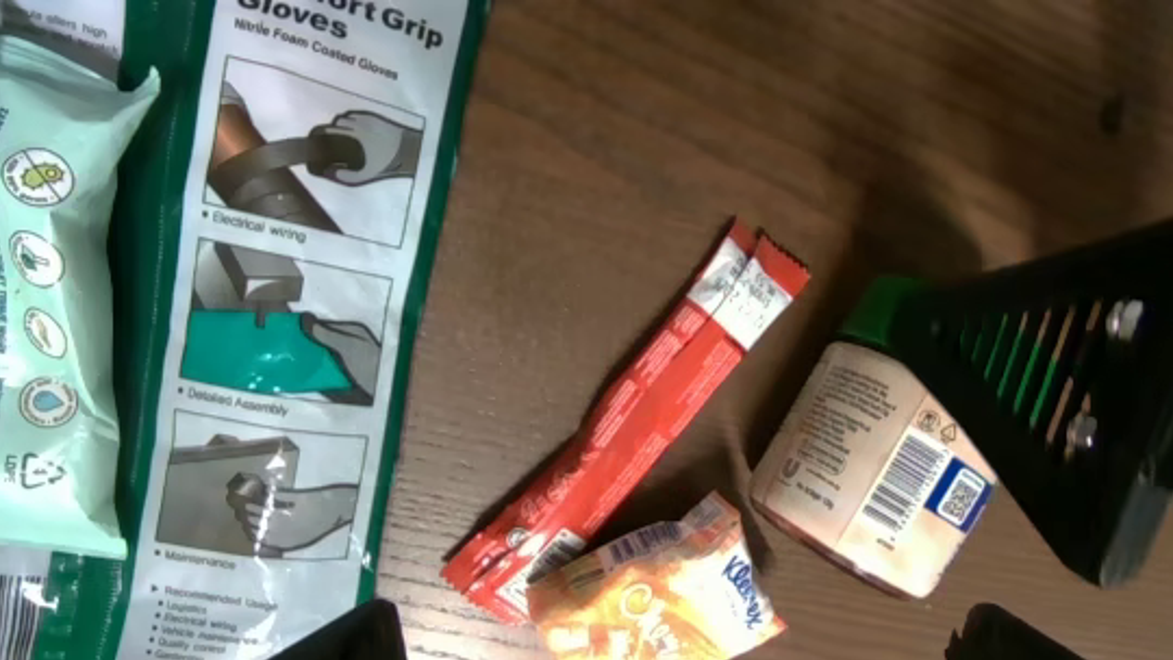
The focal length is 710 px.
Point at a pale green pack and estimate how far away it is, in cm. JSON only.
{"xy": [57, 120], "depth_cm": 15.7}
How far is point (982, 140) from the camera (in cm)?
26.0
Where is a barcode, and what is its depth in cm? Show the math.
Pixel: (893, 502)
Opposite edges: (882, 521), (929, 446)
Span in the image = sqrt((929 - 882)**2 + (521 - 446)**2) = 89 px
Real span ~ 2.5 cm
Depth = focal length * real span / span in the image = 710 * 2.5 / 89 = 19.9 cm
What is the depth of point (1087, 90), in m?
0.269
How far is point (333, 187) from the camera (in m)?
0.193
